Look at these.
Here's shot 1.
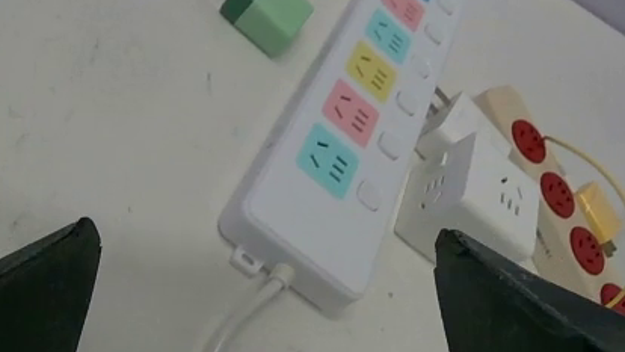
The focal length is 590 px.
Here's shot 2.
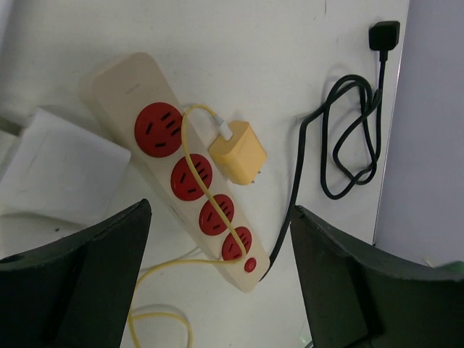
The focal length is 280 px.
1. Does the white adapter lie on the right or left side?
left
